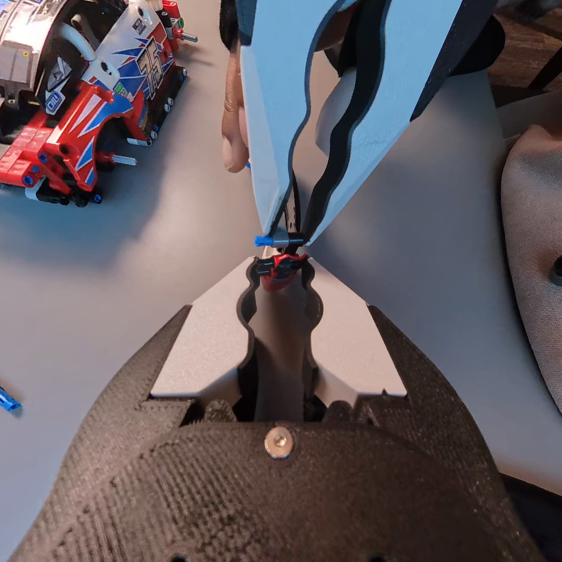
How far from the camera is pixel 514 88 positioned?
1.111 ft

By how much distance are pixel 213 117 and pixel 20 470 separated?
0.27m

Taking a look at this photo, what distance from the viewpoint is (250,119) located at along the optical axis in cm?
8.4

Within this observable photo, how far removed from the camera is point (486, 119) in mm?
220

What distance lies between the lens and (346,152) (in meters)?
0.09

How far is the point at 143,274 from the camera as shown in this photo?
0.520 ft

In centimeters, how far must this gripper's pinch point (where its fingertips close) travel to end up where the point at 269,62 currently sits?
9.6

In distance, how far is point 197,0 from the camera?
0.26m

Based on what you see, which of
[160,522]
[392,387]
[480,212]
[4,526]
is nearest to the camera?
[160,522]

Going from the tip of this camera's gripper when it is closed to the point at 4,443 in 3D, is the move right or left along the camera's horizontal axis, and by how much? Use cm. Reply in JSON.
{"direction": "left", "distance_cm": 14.6}

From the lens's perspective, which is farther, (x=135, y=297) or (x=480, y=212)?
(x=480, y=212)

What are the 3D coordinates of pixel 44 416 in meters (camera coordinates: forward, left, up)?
(0.129, 0.130, -0.074)

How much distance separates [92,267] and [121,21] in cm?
17.7

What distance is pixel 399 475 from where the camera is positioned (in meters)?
0.05

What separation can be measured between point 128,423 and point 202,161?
7.47 inches

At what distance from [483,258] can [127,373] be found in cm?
22.4

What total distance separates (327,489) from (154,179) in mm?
212

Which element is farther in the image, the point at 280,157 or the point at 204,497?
the point at 280,157

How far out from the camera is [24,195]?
17.3 centimetres

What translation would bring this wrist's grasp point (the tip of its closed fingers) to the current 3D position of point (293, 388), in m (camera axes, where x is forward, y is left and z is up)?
(-0.013, -0.007, -0.078)

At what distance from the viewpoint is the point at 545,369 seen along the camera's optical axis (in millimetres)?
141

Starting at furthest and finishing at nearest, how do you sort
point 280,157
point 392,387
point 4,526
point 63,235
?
point 63,235 > point 4,526 > point 280,157 > point 392,387

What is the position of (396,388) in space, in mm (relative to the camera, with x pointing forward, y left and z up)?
(65, -32, -30)

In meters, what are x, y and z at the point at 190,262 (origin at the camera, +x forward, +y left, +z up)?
(0.163, 0.063, 0.013)

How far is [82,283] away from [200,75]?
0.707ft

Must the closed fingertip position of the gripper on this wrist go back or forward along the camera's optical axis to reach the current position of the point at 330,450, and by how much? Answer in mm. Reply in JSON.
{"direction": "back", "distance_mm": 104}
